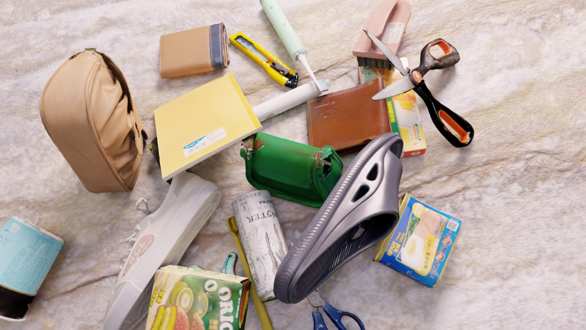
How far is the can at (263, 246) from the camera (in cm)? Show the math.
Edges: (242, 194), (275, 298)
True span: about 15.1 cm
Apparent span = sqrt((275 - 242)^2 + (298 - 194)^2) = 109 px
Focal length: about 420 px
Distance = focal length * true span / apparent span = 420 * 15.1 / 109 = 58.2 cm
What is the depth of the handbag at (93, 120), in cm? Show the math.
Edges: (64, 62), (129, 191)
True span: about 20.3 cm
Apparent span = sqrt((129 - 64)^2 + (191 - 62)^2) = 144 px
Distance = focal length * true span / apparent span = 420 * 20.3 / 144 = 59.2 cm
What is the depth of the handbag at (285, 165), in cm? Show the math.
Edges: (240, 155), (341, 175)
True span: about 14.2 cm
Apparent span = sqrt((341 - 240)^2 + (175 - 155)^2) = 103 px
Distance = focal length * true span / apparent span = 420 * 14.2 / 103 = 57.9 cm
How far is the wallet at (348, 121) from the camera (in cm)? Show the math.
Edges: (307, 135), (387, 109)
True span: about 12.4 cm
Apparent span = sqrt((387 - 307)^2 + (135 - 109)^2) = 84 px
Distance = focal length * true span / apparent span = 420 * 12.4 / 84 = 62.0 cm
